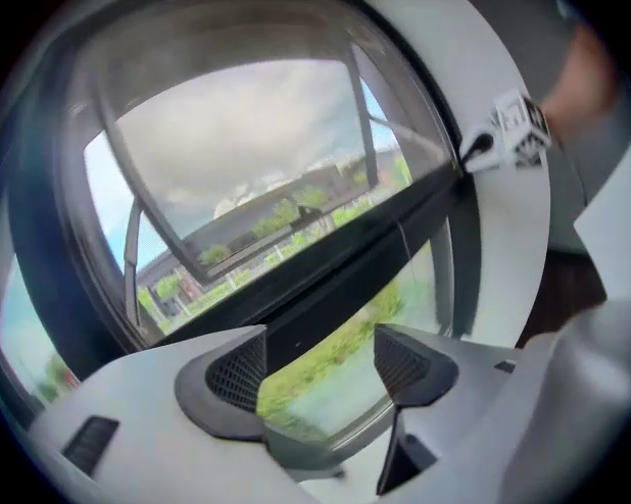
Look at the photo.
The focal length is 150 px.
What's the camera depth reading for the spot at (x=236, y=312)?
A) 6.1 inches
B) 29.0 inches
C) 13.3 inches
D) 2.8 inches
A
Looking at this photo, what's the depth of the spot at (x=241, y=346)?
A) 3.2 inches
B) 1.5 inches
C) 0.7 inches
A
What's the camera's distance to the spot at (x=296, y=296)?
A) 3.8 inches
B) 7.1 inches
B
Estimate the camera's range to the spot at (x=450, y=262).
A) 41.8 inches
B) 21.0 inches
B
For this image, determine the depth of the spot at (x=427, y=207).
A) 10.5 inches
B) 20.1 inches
A
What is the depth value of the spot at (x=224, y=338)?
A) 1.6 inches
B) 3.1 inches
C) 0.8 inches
B
